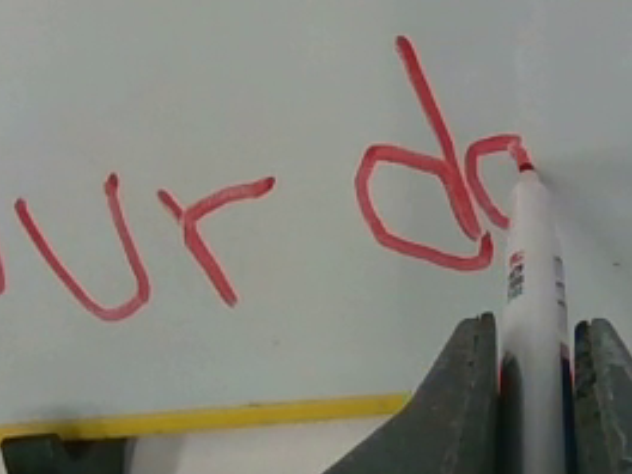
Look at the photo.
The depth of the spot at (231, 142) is 9 in.
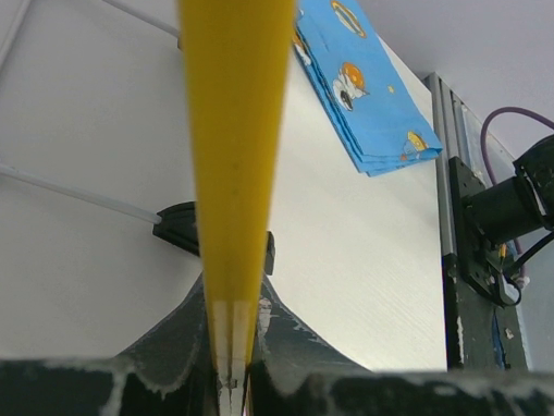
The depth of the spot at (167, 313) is 9 in.
